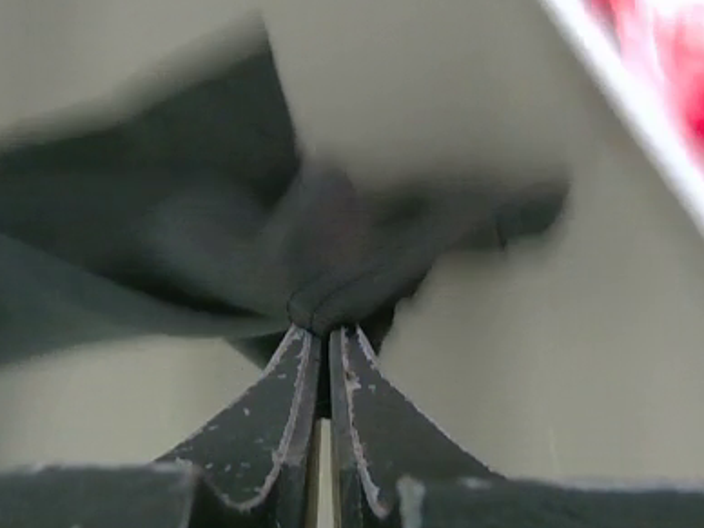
Query: Answer this for the image: point 476,131 closer to the camera than point 661,80?
Result: no
Query: Answer this for the image: point 0,459 closer to the camera than point 447,64?
Result: no
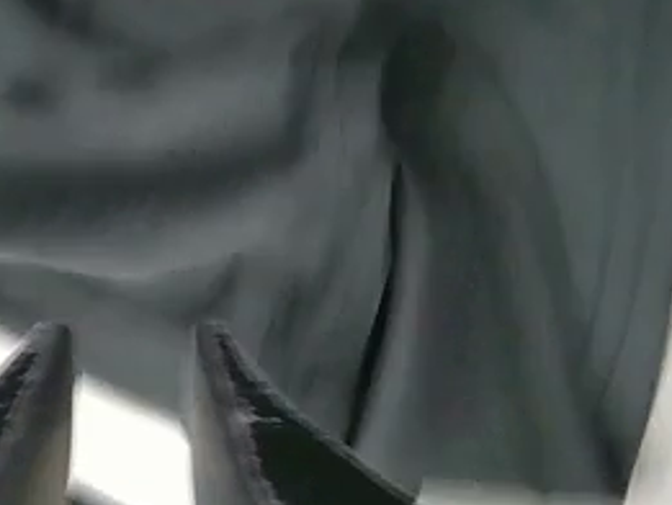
Query: Answer this for the image: point 42,307 closer to the camera than point 112,176?
Result: no
Query: Answer this for the image: point 560,418 closer to the camera than point 495,63?
Result: no
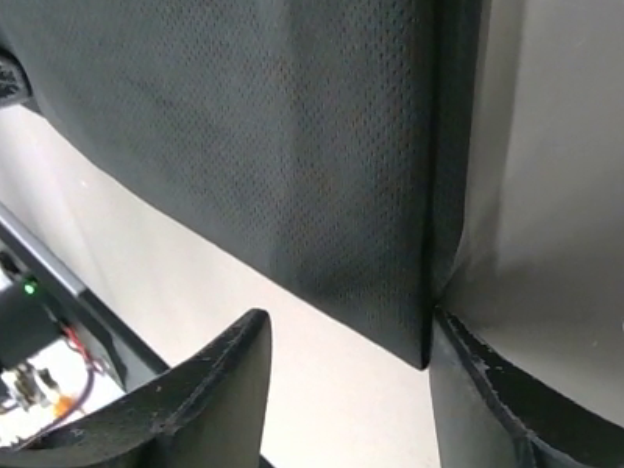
Query: Answer this for the image: point 178,397 closer to the camera than point 233,173?
Result: yes
Query: Answer this for the image: point 272,272 closer to the camera than point 484,304?
Result: no
